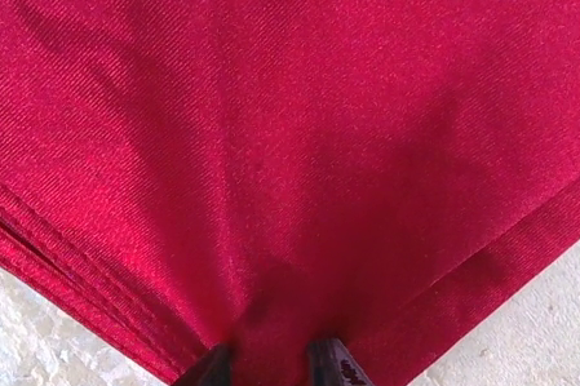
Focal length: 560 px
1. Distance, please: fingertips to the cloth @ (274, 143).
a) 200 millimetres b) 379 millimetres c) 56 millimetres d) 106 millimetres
c
